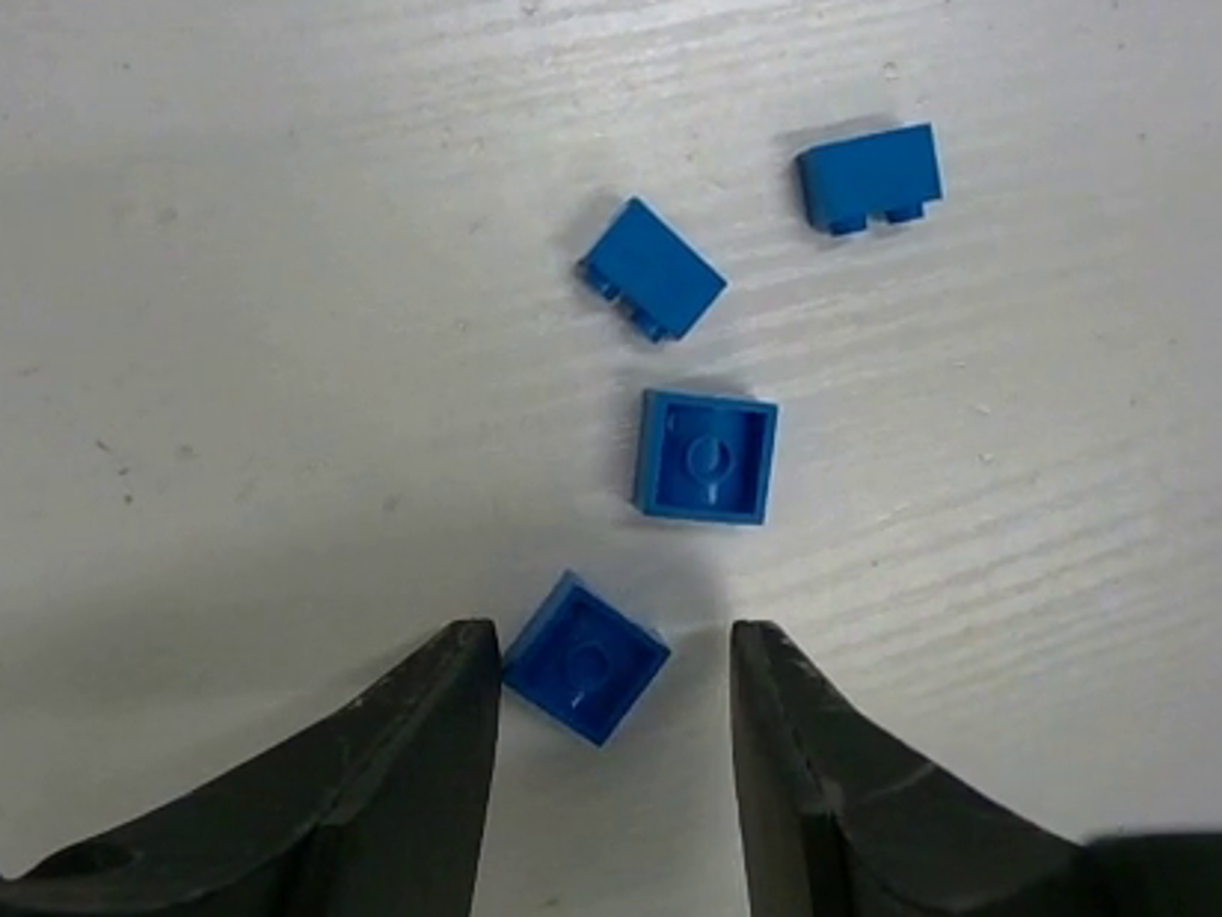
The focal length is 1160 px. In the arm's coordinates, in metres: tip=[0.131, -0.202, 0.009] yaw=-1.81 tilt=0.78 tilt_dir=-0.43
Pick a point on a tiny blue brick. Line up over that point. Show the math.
Tiny blue brick: pixel (579, 663)
Where the gripper would land: (627, 641)
Error right in the picture: about -0.006 m
Error up in the picture: about -0.002 m
Picture right, in the arm's axes = (cos(yaw), sin(yaw)) = (cos(-1.81), sin(-1.81)) = (-0.237, -0.972)
Picture up, in the arm's axes = (-sin(yaw), cos(yaw)) = (0.972, -0.237)
Move = error right * picture right + error up * picture up = -0.006 * (-0.237, -0.972) + (-0.002) * (0.972, -0.237) = (-0.001, 0.006) m
Target = tip + move = (0.131, -0.202) + (-0.001, 0.006) = (0.130, -0.196) m
Length of the move = sqrt((-0.001)^2 + 0.006^2) = 0.006 m
Lined up before the move (within 0.02 m)? 0.006 < 0.02, so yes
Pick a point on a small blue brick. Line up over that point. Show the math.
Small blue brick: pixel (704, 470)
Where the gripper would land: (627, 641)
Error right in the picture: about 0.011 m
Error up in the picture: about 0.022 m
Picture right, in the arm's axes = (cos(yaw), sin(yaw)) = (cos(-1.81), sin(-1.81)) = (-0.237, -0.972)
Picture up, in the arm's axes = (-sin(yaw), cos(yaw)) = (0.972, -0.237)
Move = error right * picture right + error up * picture up = 0.011 * (-0.237, -0.972) + 0.022 * (0.972, -0.237) = (0.019, -0.016) m
Target = tip + move = (0.131, -0.202) + (0.019, -0.016) = (0.150, -0.218) m
Length of the move = sqrt(0.019^2 + (-0.016)^2) = 0.025 m
Lined up before the move (within 0.02 m)? 0.025 >= 0.02, so no
